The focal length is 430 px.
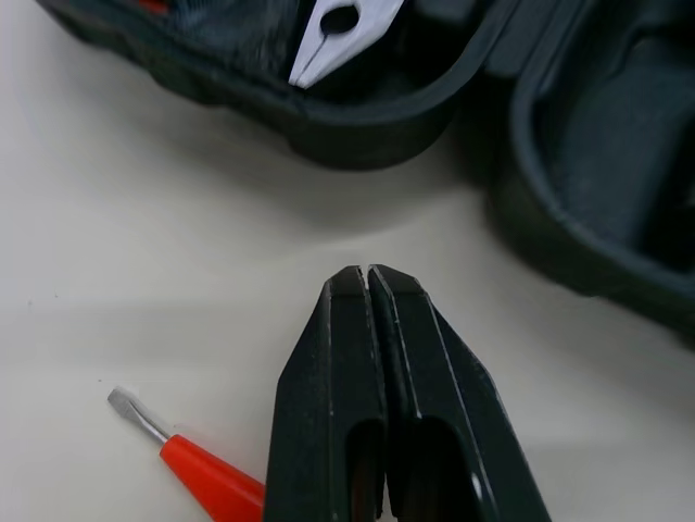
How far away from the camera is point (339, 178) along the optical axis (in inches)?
4.70

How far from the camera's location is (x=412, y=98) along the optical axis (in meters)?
0.094

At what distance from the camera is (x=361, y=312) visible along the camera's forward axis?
0.069 metres

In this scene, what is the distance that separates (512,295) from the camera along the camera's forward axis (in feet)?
0.347

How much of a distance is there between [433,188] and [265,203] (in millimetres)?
47

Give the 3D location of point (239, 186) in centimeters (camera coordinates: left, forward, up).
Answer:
(3.1, 12.2, 2.1)

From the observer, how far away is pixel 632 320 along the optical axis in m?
0.100

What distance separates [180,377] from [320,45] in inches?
3.58

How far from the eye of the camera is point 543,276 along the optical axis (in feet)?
0.349

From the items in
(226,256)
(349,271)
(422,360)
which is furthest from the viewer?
(226,256)

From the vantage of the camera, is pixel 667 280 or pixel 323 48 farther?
pixel 323 48

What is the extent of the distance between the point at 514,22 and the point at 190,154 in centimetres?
9.3

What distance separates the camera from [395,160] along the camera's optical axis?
11.5 centimetres

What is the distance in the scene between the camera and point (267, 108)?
9.9 centimetres

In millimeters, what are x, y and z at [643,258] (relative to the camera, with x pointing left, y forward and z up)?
(-56, 80, 0)

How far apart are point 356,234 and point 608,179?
0.063 metres

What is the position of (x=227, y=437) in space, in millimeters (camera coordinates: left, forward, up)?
(29, 103, -43)

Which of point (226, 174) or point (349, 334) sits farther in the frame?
point (226, 174)

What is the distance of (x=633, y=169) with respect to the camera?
0.334 feet

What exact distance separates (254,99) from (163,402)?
0.078 meters

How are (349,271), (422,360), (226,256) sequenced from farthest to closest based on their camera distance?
(226,256), (349,271), (422,360)

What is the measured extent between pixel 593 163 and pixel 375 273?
62 millimetres

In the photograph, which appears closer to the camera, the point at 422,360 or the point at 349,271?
the point at 422,360
